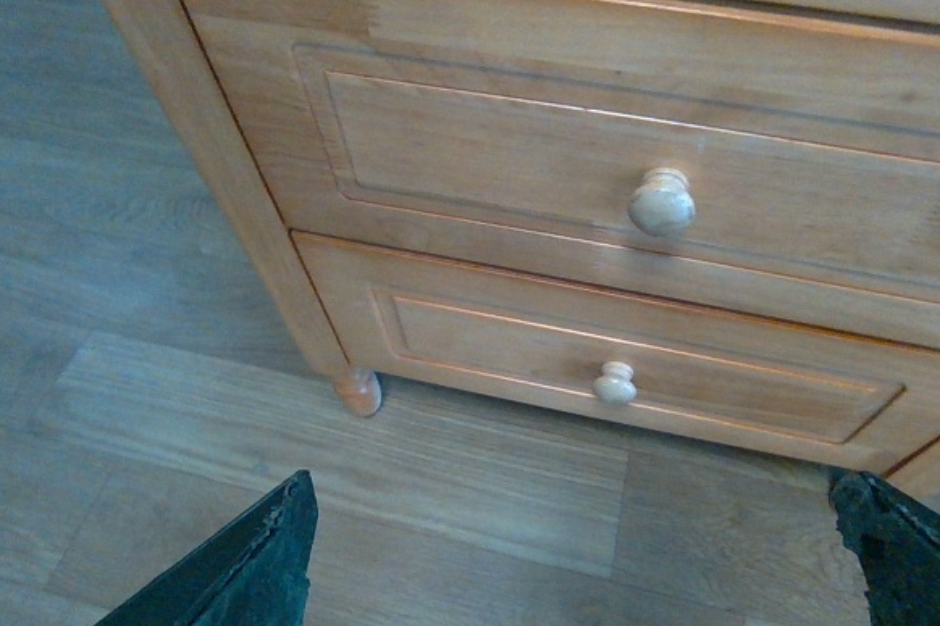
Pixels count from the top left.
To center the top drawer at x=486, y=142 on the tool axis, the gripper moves twenty-one millimetres to the left and twelve millimetres up.
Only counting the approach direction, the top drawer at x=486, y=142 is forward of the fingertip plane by one hundred eighty-three millimetres.
